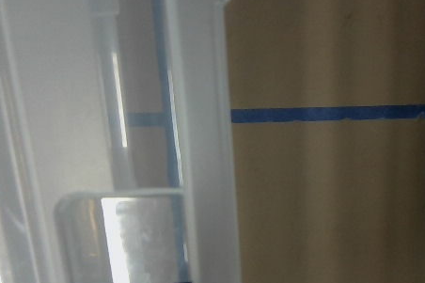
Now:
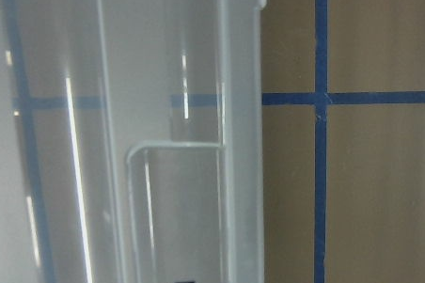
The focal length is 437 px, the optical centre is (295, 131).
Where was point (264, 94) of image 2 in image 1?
out of view
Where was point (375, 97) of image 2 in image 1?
out of view
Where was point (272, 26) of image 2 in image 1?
out of view
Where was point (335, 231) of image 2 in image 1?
out of view
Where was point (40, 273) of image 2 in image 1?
out of view
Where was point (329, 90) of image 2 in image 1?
out of view
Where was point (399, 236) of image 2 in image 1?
out of view
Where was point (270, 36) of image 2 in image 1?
out of view
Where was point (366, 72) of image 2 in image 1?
out of view
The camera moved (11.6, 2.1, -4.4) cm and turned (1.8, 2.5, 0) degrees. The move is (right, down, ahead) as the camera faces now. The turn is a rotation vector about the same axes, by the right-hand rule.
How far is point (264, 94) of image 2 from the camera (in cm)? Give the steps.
Same point in image 1: out of view, so can't triangulate
Depth by eye ≈ 36.0 cm
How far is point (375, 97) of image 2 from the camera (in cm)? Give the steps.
Same point in image 1: out of view, so can't triangulate
Depth by eye ≈ 36.6 cm
